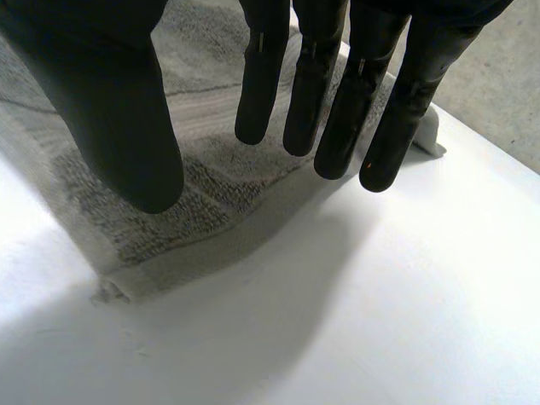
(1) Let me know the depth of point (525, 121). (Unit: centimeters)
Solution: 50.7 cm from the camera.
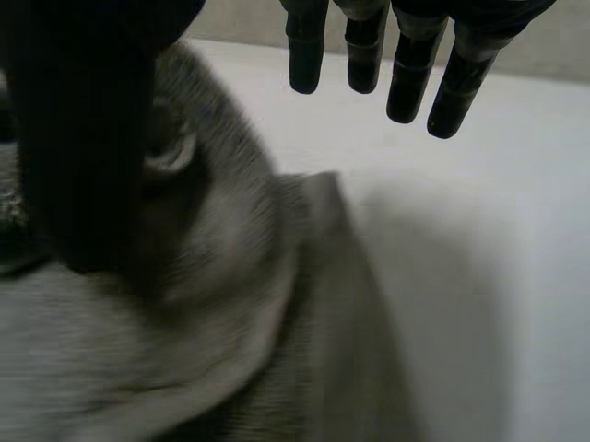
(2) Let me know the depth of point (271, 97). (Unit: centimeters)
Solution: 46.1 cm from the camera.
